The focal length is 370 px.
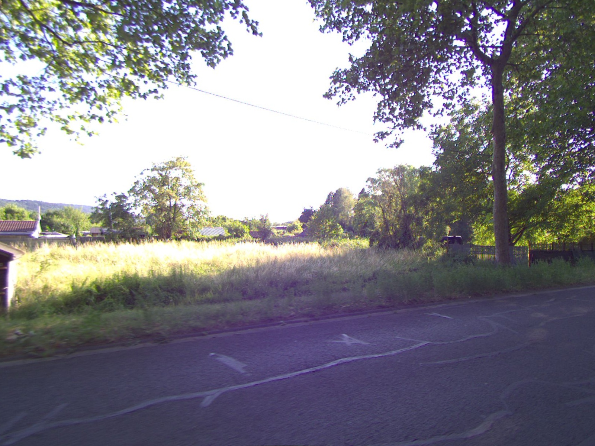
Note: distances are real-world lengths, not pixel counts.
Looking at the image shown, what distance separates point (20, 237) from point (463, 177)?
4143 centimetres

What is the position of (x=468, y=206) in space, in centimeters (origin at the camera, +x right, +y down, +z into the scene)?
(1219, -112, 2644)

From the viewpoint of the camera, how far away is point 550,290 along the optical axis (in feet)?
29.1

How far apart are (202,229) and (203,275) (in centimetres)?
3908

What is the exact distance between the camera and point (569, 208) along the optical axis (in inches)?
985

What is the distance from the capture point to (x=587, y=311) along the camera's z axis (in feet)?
22.3

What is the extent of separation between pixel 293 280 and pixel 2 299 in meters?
9.84

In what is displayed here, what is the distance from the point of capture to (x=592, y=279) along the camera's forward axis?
10939mm

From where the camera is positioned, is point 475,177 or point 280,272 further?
point 475,177

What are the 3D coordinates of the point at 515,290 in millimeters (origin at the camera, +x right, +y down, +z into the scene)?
(5164, 1550, 8796)

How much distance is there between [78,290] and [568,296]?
1332 cm

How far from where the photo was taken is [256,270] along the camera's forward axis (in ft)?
52.2

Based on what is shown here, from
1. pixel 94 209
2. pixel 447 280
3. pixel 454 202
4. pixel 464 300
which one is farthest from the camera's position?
pixel 94 209

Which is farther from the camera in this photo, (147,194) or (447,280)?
(147,194)

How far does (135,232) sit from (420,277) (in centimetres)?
3990

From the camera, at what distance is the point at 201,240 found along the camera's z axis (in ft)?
151

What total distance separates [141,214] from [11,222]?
529 inches

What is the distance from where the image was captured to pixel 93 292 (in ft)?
38.6

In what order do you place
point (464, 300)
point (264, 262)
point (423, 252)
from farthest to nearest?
point (423, 252), point (264, 262), point (464, 300)

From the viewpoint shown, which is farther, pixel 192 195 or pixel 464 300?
pixel 192 195

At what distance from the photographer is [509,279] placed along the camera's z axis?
31.4 ft

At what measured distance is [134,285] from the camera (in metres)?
12.5

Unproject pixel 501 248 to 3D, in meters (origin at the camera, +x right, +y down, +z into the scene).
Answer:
(6.64, 0.79, 12.08)
